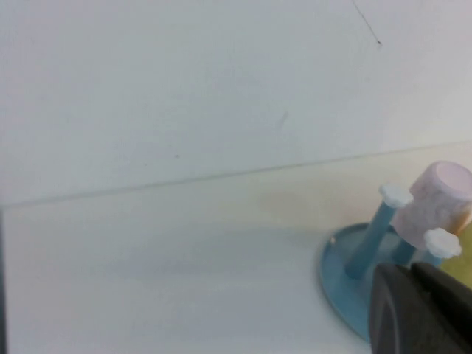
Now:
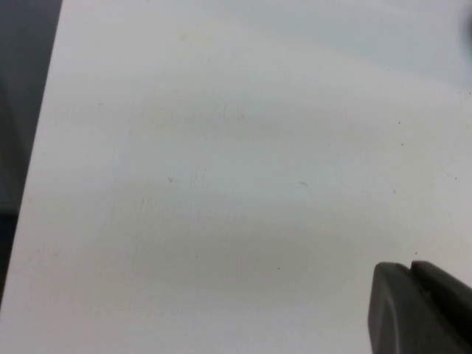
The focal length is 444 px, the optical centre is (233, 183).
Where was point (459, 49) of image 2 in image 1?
[299, 298]
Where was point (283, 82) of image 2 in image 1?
out of view
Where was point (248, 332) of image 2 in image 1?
out of view
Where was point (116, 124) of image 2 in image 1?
out of view
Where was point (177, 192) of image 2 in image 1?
out of view
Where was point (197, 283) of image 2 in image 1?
out of view
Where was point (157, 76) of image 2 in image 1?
out of view
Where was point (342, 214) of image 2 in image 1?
out of view
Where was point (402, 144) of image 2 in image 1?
out of view
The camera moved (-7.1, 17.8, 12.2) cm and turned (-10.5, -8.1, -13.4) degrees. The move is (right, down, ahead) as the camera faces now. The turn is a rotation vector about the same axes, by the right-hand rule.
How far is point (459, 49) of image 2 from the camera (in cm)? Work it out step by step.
Same point in image 1: (299, 298)
Lens distortion: small
Corrected for the turn = (299, 298) rotated by (10.5, 8.1, 13.4) degrees = (342, 236)
Shift in y = 236 - 49 = 187 px
Pixels from centre = 236 - 183 = 53 px
Depth = (focal length * move down - pixels from centre * move ahead) / shift = (444 * 17.8 - 53 * 12.2) / 187 = (7903.2 - 646.6) / 187 = 7256.6 / 187 = 38.8 cm
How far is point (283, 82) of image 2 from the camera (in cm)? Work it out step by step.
Same point in image 1: out of view, so can't triangulate
Depth: about 33.0 cm
